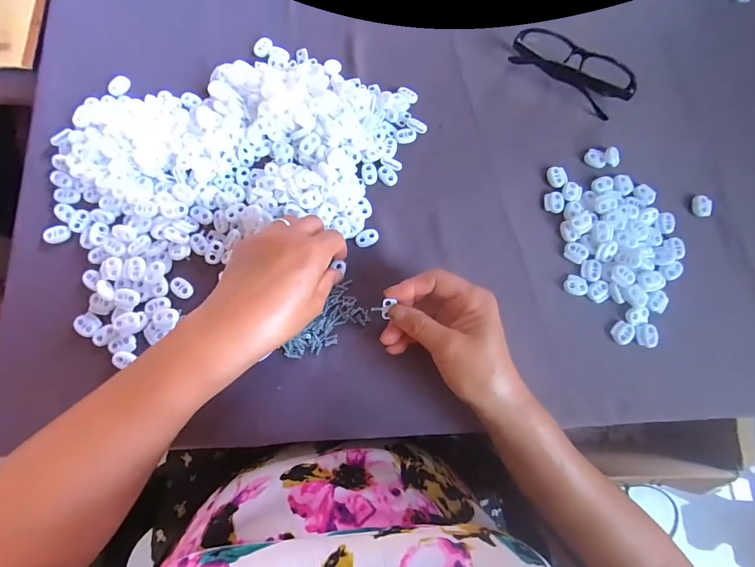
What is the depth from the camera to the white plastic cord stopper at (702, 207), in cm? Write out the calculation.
Opposite edges: (701, 194), (701, 217)
Real size across the view ~ 2.4 cm
Size in pixels = 217 - 194 = 23 px
Focal length ~ 360 px
Distance from the camera = focal length * real size / size in pixels = 360 * 2.4 / 23 = 37.6 cm
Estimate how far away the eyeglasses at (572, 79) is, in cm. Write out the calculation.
Opposite edges: (519, 32), (627, 100)
Real size across the view ~ 14.0 cm
Size in pixels = sqrt((627 - 519)**2 + (100 - 32)**2) = 128 px
Distance from the camera = focal length * real size / size in pixels = 360 * 14.0 / 128 = 39.4 cm
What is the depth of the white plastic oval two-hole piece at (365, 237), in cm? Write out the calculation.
Opposite edges: (355, 238), (378, 238)
Real size across the view ~ 2.3 cm
Size in pixels = 378 - 355 = 23 px
Distance from the camera = focal length * real size / size in pixels = 360 * 2.3 / 23 = 36.0 cm
